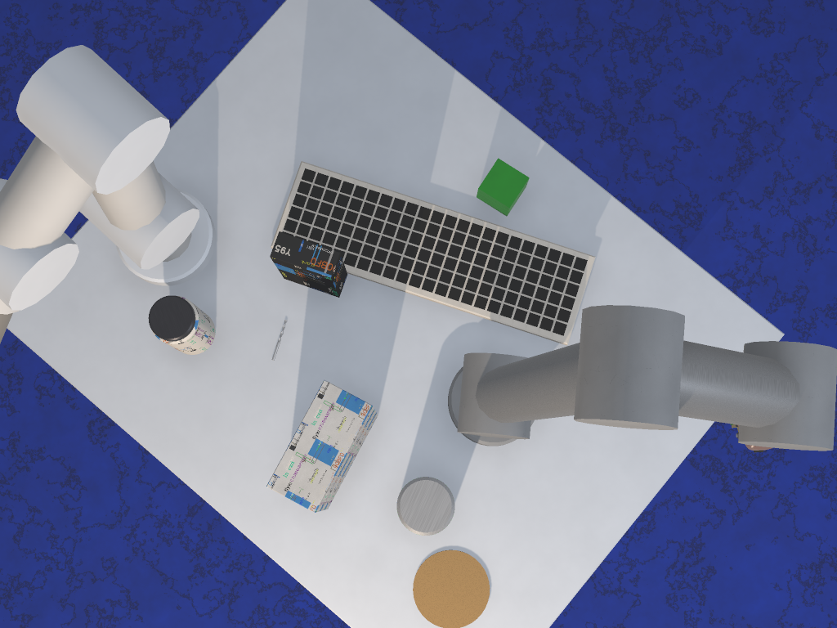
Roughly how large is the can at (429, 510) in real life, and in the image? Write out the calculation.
Real size ≈ 7.2 cm
Endpoints: (405, 485), (445, 526)
Size in pixels = √((445 - 405)² + (526 - 485)²) = 57 px
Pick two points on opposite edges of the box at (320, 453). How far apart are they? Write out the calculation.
Real size ≈ 14.3 cm
Endpoints: (294, 502), (352, 395)
Size in pixels = √((352 - 294)² + (502 - 395)²) = 122 px
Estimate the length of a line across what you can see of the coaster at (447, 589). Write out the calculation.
Real size ≈ 10.2 cm
Endpoints: (413, 589), (489, 589)
Size in pixels = 489 - 413 = 76 px
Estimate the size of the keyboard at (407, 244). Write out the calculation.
Real size ≈ 43.4 cm
Endpoints: (285, 204), (581, 301)
Size in pixels = √((581 - 285)² + (301 - 204)²) = 311 px
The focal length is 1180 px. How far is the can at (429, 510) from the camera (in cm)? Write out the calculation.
Distance from the camera = focal length × real size / size in pixels = 1180 × 7.2 / 57 = 149.1 cm
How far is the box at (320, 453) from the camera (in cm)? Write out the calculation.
Distance from the camera = focal length × real size / size in pixels = 1180 × 14.3 / 122 = 138.3 cm
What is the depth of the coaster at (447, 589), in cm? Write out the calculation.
Distance from the camera = focal length × real size / size in pixels = 1180 × 10.2 / 76 = 158.4 cm
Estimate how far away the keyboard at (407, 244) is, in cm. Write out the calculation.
Distance from the camera = focal length × real size / size in pixels = 1180 × 43.4 / 311 = 164.7 cm
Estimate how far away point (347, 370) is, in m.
1.63
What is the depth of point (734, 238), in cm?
252.3
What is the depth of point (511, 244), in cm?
163.4
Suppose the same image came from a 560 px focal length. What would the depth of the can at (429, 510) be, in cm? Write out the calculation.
Distance from the camera = focal length × real size / size in pixels = 560 × 7.2 / 57 = 70.7 cm
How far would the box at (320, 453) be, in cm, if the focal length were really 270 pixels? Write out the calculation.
Distance from the camera = focal length × real size / size in pixels = 270 × 14.3 / 122 = 31.6 cm
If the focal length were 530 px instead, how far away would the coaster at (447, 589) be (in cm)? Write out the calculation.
Distance from the camera = focal length × real size / size in pixels = 530 × 10.2 / 76 = 71.1 cm
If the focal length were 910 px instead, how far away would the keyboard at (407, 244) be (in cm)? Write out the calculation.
Distance from the camera = focal length × real size / size in pixels = 910 × 43.4 / 311 = 127.0 cm
